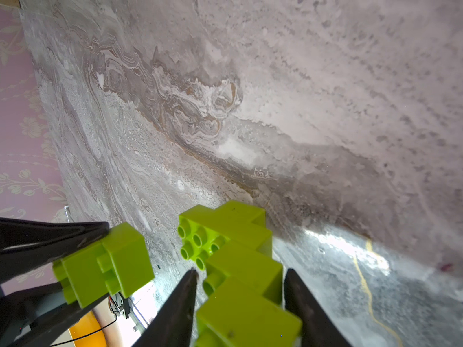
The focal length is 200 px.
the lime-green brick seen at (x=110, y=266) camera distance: 12 cm
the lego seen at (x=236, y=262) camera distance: 9 cm
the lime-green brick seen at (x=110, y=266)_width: 3 cm
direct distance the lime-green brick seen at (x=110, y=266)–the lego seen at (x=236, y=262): 8 cm
